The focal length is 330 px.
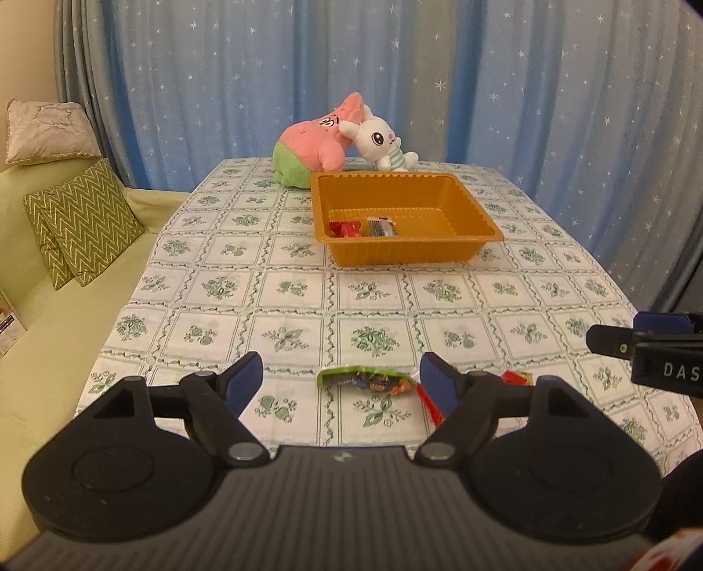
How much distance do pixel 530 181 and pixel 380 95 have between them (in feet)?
1.822

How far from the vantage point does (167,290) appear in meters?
0.406

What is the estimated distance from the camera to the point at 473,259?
1.600ft

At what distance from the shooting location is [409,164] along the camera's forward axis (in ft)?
2.312

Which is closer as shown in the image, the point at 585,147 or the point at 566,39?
the point at 566,39

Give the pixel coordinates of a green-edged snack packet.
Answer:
(367, 380)

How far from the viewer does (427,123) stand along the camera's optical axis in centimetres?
80.2

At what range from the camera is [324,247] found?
1.635ft

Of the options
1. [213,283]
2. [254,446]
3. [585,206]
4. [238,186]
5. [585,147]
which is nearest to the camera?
[254,446]

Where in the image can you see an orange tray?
(475,237)

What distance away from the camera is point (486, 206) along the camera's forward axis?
642 millimetres

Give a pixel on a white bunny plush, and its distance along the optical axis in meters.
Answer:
(382,143), 0.633 meters

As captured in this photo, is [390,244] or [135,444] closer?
[135,444]

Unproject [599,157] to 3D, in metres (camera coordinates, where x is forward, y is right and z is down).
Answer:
(0.729, 0.797, -0.373)

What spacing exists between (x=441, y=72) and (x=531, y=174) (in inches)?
17.88

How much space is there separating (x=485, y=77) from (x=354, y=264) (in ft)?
2.408

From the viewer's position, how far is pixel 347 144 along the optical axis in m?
0.653

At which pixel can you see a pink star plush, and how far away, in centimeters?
(312, 149), 59.5 centimeters

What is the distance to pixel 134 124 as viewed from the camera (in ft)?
3.420

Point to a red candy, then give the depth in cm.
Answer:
(345, 229), 48.0 cm

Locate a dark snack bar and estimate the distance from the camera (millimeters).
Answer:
(381,227), 489 millimeters

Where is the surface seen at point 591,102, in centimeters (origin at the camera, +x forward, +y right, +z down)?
(65.9, 74.6, -52.4)

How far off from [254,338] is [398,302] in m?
0.183
